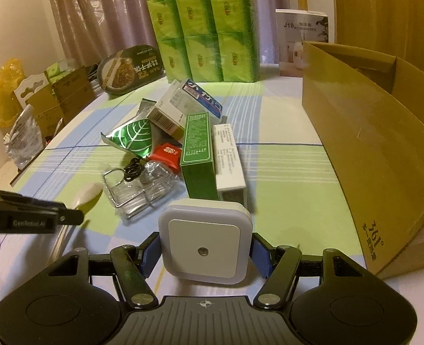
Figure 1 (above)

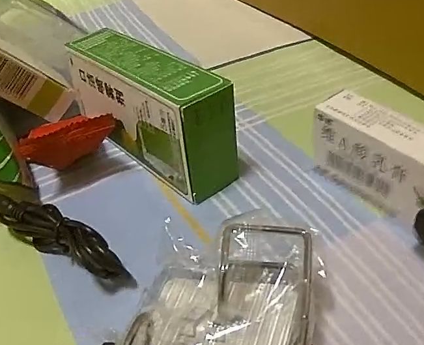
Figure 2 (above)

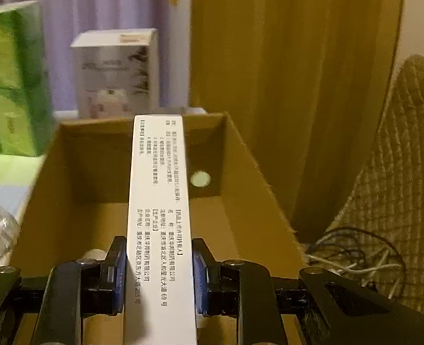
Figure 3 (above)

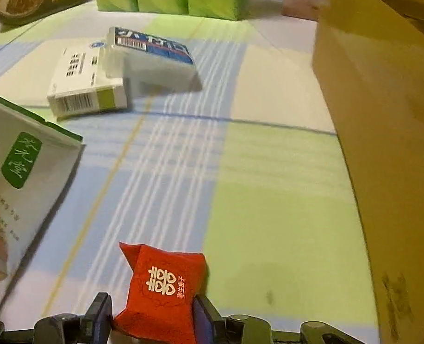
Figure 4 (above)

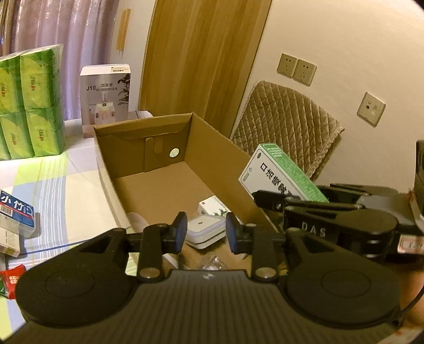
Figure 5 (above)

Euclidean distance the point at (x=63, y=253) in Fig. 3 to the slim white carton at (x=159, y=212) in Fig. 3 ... 301 mm
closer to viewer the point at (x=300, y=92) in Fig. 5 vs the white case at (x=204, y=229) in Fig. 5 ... the white case at (x=204, y=229) in Fig. 5
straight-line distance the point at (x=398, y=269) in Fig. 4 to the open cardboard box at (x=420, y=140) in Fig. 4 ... 66 mm
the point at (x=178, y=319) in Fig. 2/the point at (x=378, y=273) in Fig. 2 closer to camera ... the point at (x=178, y=319) in Fig. 2
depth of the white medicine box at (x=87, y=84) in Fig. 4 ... 297 mm
